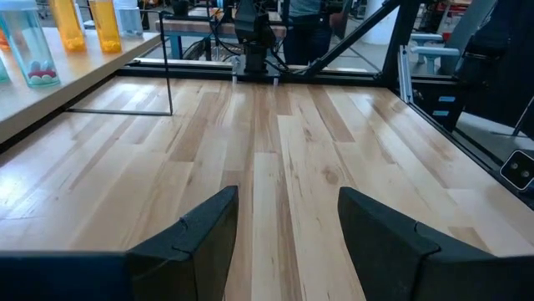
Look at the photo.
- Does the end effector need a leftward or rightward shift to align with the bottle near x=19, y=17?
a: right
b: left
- b: left
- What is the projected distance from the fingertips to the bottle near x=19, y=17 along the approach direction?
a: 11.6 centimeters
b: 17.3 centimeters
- a: 11.6 centimeters
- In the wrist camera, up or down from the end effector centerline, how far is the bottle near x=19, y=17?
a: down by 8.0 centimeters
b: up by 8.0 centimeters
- b: up by 8.0 centimeters
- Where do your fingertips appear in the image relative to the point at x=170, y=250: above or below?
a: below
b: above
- b: above
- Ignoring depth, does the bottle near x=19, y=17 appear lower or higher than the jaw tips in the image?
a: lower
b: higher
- b: higher
